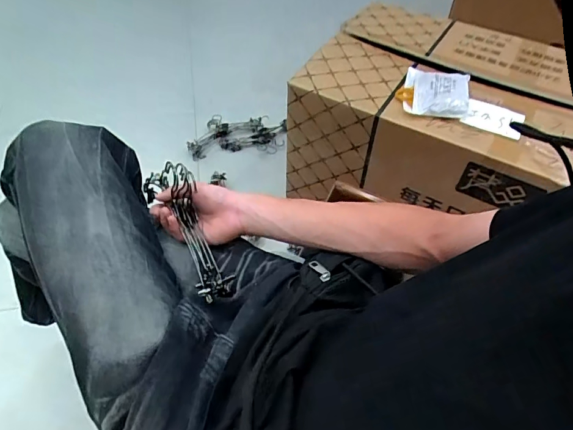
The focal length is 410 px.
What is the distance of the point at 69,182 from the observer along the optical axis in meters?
0.50

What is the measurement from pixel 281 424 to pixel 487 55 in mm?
997

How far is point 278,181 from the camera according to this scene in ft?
4.90

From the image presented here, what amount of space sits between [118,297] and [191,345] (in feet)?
0.33

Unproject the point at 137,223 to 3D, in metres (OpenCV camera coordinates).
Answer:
(-0.190, 0.011, 0.517)

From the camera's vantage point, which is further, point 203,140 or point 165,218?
point 203,140

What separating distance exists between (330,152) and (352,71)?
7.60 inches

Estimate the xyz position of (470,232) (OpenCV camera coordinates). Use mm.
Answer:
(201, 19, 445)

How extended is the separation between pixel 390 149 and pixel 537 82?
0.39m

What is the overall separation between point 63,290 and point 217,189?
0.21 metres

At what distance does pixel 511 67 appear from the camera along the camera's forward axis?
3.145 feet

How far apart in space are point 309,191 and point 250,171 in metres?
0.41

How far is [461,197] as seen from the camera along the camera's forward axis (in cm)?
87.0

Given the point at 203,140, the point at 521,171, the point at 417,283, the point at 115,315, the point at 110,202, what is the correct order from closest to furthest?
1. the point at 417,283
2. the point at 115,315
3. the point at 110,202
4. the point at 521,171
5. the point at 203,140

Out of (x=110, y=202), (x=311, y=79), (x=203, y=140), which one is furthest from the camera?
(x=203, y=140)

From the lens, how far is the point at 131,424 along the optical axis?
0.41 m

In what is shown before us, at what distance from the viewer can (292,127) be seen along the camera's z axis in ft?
3.24

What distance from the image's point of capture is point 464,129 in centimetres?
81.5

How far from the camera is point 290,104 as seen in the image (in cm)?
92.6

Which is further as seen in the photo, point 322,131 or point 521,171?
point 322,131

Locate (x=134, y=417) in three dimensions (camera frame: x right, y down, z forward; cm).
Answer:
(-15.4, 20.6, 41.2)

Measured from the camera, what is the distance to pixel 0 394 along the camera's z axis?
102.3 cm

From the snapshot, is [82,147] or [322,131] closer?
[82,147]
